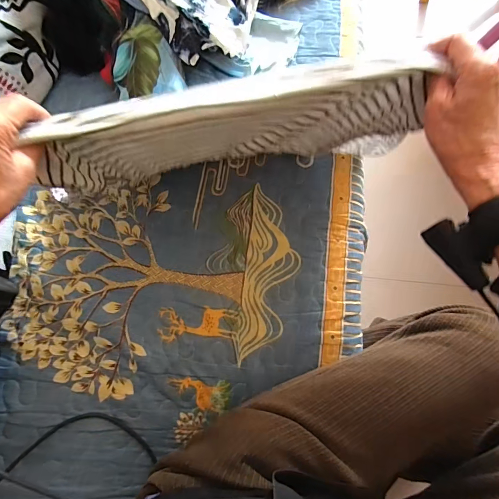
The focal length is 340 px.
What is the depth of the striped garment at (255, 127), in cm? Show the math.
Edge pixels: (24, 130), (447, 72)
True span ≈ 48.0 cm
Span in the image = sqrt((447 - 24)^2 + (130 - 72)^2) = 427 px
Depth = focal length * true span / span in the image = 340 * 48.0 / 427 = 38.2 cm
